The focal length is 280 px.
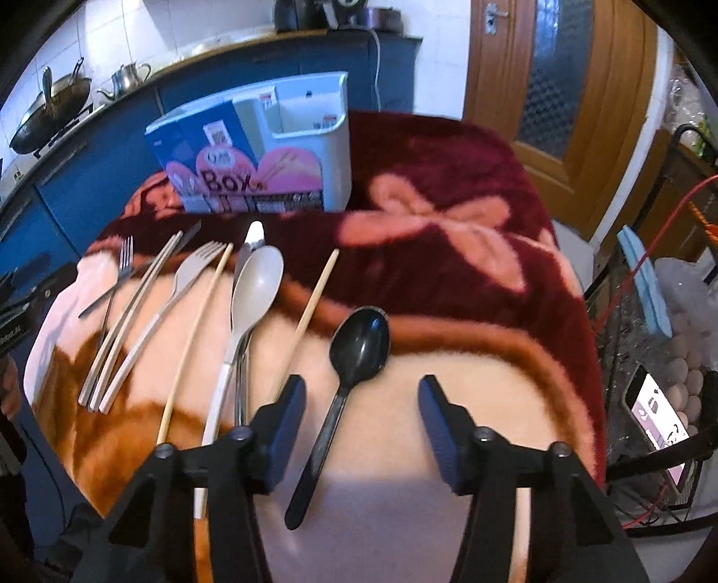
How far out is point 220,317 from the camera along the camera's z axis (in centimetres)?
16.5

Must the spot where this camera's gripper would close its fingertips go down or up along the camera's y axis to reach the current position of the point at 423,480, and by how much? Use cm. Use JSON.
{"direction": "down", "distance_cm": 4.2}

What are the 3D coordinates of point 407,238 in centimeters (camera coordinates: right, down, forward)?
(3.4, -5.3, 19.3)

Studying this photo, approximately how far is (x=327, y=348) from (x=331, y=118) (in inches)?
7.65

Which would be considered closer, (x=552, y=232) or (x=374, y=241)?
(x=374, y=241)

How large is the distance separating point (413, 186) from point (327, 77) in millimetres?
134

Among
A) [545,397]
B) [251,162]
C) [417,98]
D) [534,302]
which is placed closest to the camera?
[545,397]

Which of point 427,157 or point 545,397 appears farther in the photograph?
point 427,157

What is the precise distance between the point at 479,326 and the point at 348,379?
0.082m

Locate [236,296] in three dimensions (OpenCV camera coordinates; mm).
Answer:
(-75, -9, 156)

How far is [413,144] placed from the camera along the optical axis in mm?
300

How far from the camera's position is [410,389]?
13.5cm

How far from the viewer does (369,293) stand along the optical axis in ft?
0.554

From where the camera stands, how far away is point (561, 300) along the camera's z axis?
0.520 feet

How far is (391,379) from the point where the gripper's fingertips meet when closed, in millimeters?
18

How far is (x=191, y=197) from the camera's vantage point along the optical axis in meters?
0.224

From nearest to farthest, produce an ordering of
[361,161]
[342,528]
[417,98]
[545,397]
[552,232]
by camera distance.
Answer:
1. [342,528]
2. [545,397]
3. [552,232]
4. [361,161]
5. [417,98]

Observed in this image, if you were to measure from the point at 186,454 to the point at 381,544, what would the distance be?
0.300 feet

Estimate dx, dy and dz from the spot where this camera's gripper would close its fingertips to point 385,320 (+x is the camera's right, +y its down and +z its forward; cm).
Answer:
(1.2, -3.2, 1.5)

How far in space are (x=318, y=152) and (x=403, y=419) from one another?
18.6cm

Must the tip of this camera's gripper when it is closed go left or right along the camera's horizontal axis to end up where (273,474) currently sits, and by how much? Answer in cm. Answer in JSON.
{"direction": "left", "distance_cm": 2.7}

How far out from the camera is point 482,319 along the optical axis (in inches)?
6.08

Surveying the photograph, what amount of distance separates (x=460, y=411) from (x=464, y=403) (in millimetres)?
42

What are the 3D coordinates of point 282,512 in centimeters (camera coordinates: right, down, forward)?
(-3.6, 9.5, 10.1)

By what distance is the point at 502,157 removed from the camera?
0.277 m

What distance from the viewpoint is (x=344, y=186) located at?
0.746 feet

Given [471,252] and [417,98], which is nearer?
[471,252]
